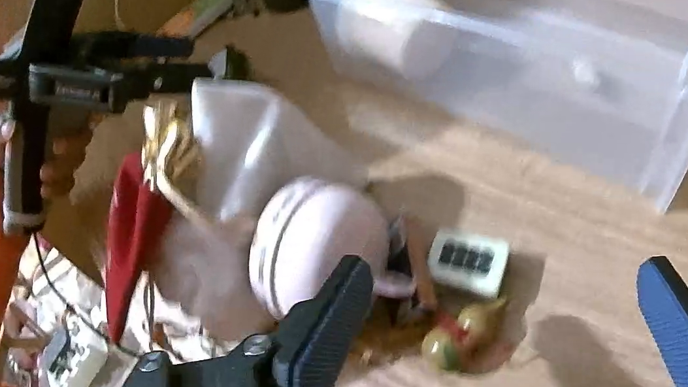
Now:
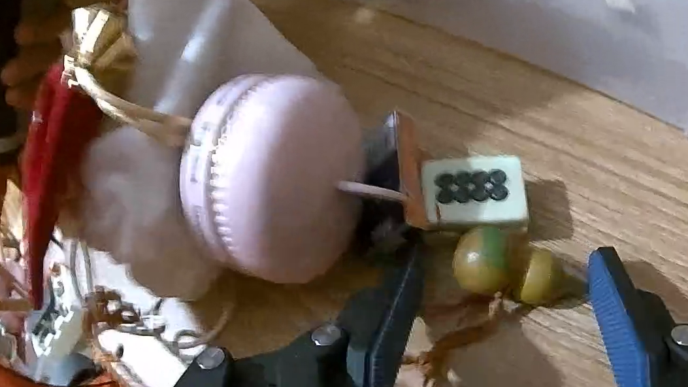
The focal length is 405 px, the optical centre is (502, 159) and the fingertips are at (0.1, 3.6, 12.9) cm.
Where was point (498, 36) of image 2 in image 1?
[483, 111]
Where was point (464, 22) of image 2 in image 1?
[454, 98]
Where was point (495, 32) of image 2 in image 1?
[480, 107]
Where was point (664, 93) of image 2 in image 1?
[622, 158]
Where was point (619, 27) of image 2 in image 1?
[585, 100]
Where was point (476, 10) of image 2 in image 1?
[464, 88]
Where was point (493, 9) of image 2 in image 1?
[478, 87]
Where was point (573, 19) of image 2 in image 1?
[546, 95]
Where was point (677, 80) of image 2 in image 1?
[633, 146]
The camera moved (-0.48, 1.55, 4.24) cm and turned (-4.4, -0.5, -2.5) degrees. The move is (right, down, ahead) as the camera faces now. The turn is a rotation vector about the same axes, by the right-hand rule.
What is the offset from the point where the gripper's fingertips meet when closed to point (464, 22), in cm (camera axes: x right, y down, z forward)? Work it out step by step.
In image 1: (454, 98)
Lens distortion: too large to triangulate
Depth ≈ 19.0 cm
Right of the camera ≈ -1.9 cm
Down from the camera ≈ -6.7 cm
Offset = (right, down, depth) - fingertips = (-1.9, -6.7, 19.0) - (0.1, 3.6, 12.9) = (-2.0, -10.3, 6.1) cm
Between the fingers? no
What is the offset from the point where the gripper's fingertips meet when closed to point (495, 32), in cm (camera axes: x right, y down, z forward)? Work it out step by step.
In image 1: (480, 107)
Lens distortion: too large to triangulate
Depth ≈ 18.4 cm
Right of the camera ≈ -0.3 cm
Down from the camera ≈ -6.0 cm
Offset = (right, down, depth) - fingertips = (-0.3, -6.0, 18.4) - (0.1, 3.6, 12.9) = (-0.4, -9.6, 5.5) cm
Between the fingers? no
